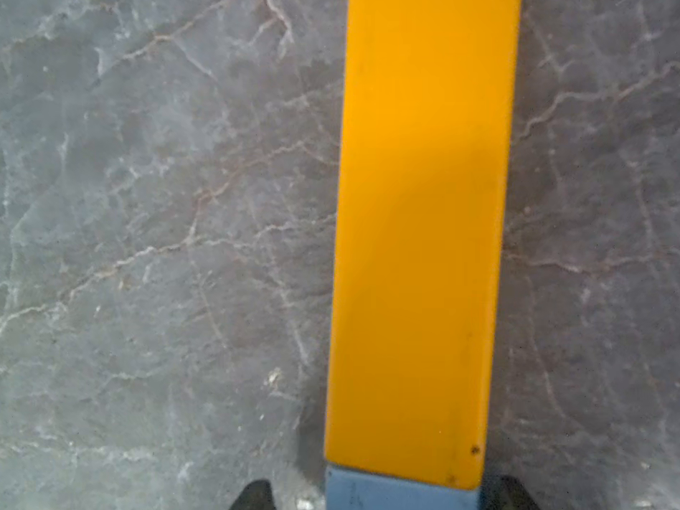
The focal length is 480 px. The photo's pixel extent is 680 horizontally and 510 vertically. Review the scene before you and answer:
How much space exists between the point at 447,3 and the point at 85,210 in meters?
0.098

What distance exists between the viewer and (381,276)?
85mm

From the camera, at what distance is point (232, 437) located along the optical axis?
11.7cm

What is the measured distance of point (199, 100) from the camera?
11.2cm

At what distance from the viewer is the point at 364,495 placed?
90mm

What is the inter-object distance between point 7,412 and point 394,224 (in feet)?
0.397

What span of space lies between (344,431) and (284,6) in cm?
8.2

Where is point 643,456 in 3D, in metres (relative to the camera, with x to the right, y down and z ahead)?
(0.058, 0.036, 0.086)

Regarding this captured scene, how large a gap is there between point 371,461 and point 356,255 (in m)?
0.036

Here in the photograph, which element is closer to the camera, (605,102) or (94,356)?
(605,102)

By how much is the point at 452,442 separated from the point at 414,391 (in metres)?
0.011

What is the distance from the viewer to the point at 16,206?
0.133m

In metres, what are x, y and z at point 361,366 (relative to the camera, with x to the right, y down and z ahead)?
(0.004, 0.019, 0.088)

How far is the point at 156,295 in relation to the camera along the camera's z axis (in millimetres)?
121

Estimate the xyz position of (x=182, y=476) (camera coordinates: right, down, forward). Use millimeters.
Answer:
(-37, 50, 122)

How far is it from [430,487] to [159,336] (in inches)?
2.83

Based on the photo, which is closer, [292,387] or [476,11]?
[476,11]

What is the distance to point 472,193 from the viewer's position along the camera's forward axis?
0.257ft

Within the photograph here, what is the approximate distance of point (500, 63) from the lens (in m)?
0.075

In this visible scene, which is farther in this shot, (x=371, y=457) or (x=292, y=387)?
(x=292, y=387)

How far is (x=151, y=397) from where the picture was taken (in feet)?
0.405
